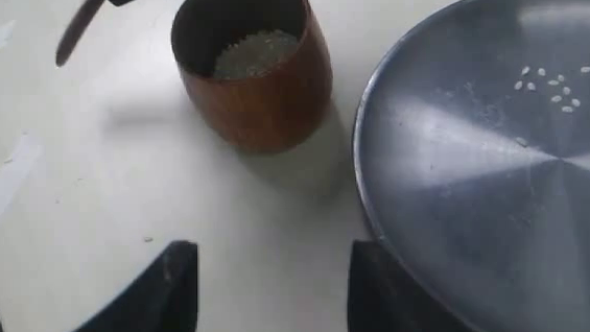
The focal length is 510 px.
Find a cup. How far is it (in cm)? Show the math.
Location: (264, 112)
Opposite edges: (187, 89), (321, 34)
Apparent size = sqrt((321 - 187)^2 + (89 - 34)^2) = 145 px
Physical size: about 6.7 cm
Depth = focal length * physical size / apparent size = 510 * 6.7 / 145 = 23.6 cm
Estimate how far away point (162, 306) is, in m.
0.086
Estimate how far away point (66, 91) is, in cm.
33.6
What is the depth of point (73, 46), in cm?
35.3
